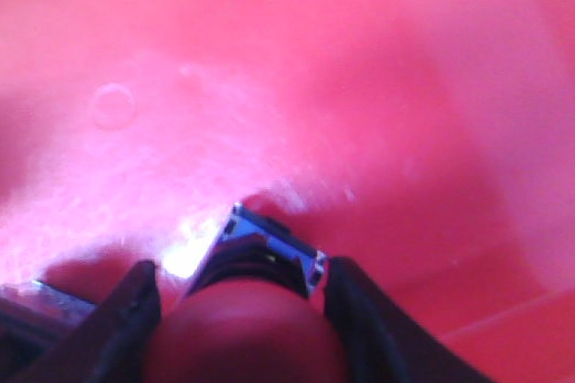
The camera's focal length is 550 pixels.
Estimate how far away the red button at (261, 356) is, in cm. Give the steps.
Physical size ≈ 3.3 cm
Edge pixels: (147, 356), (344, 356)
Size in the image = 344 - 147 = 197 px
Distance from the camera = focal length * physical size / size in the image = 550 * 3.3 / 197 = 9.2 cm
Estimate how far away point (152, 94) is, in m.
0.184
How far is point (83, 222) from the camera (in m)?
0.183
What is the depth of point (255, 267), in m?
0.113
